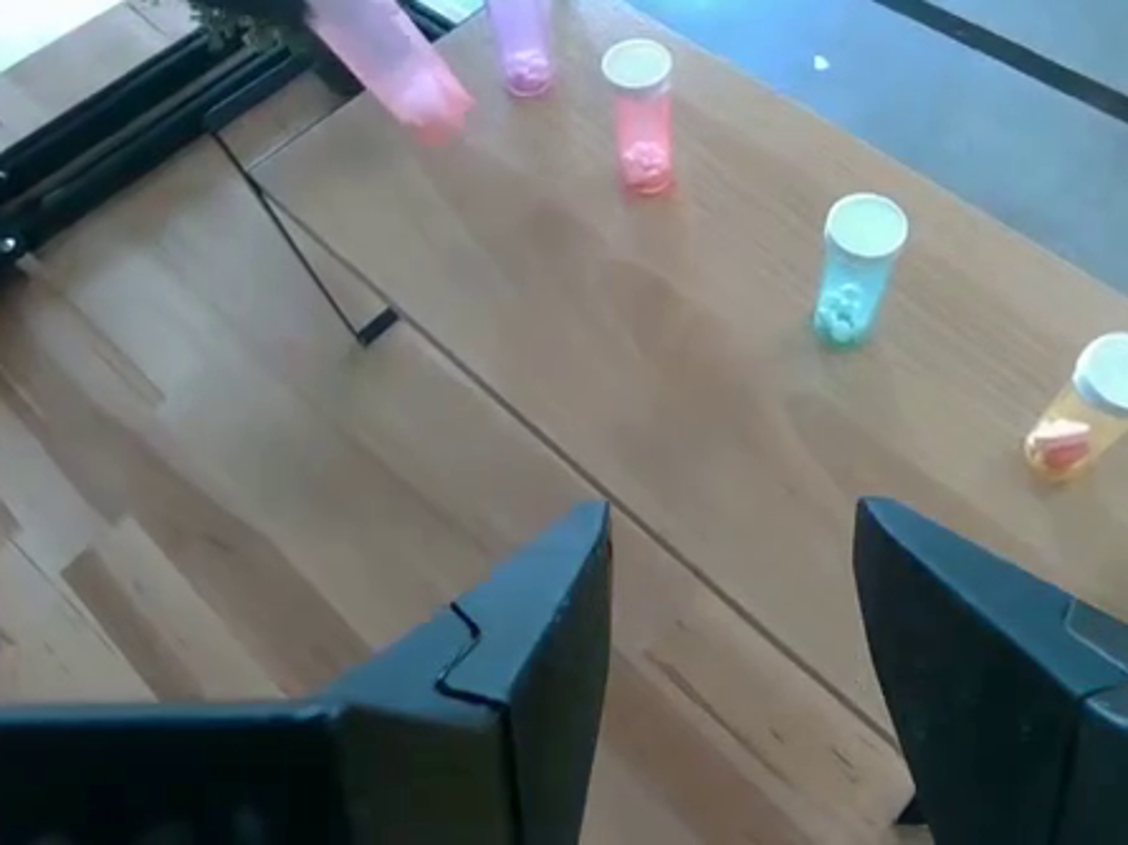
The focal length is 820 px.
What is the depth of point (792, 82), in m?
1.765
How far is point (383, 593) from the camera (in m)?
0.432
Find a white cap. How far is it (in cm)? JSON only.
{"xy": [1121, 368], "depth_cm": 24.1}
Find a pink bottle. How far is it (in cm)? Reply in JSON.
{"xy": [638, 61], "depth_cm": 31.2}
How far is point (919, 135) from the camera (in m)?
1.679
